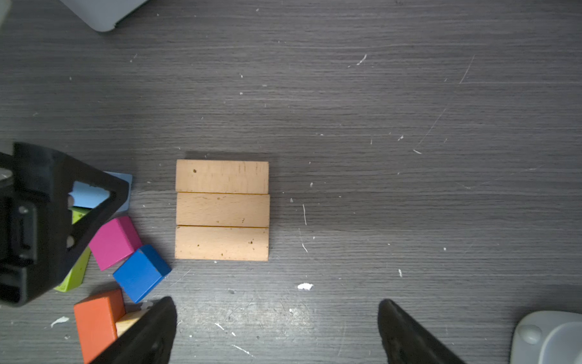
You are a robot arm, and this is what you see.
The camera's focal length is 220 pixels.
How far off is point <117, 139> from whoever took this picture?
a) 302 mm
b) 183 mm
b

Identify whichever of the orange block near <97, 325> and point <94, 69> lies farther from the camera.
a) the orange block near <97, 325>
b) point <94, 69>
b

How far into the scene is point <62, 207>, counting from the camera?
a) 97 mm
b) 192 mm
a

Does the gap between the lens and point <368, 215> exceed 360 mm?
a) No
b) Yes
a

So how far away from us is point <67, 125> in this picture?
a) 124 mm
b) 85 mm
c) 182 mm
c

What's the distance to point <101, 50> from the camera position?
a) 185 mm
b) 87 mm
a

Measure the orange block near <97, 325> to point <117, 139>, straight line.
a) 63 mm
b) 215 mm
c) 95 mm
d) 143 mm
d

Depth of point <296, 191> from the viewer?
a) 98 mm
b) 184 mm
b

